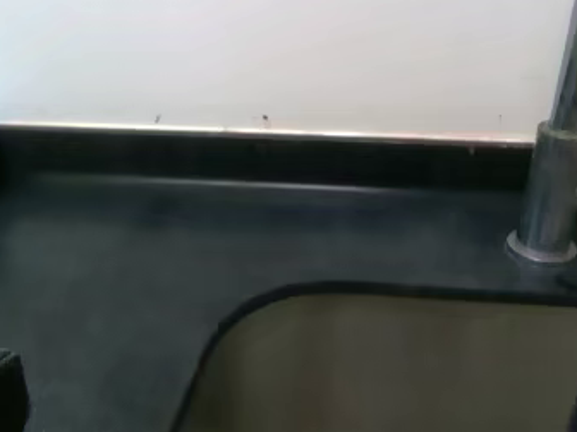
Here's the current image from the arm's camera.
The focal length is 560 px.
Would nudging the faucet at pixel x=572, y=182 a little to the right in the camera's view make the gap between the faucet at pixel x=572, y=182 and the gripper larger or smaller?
Larger
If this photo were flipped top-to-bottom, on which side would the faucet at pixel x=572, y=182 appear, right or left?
Right
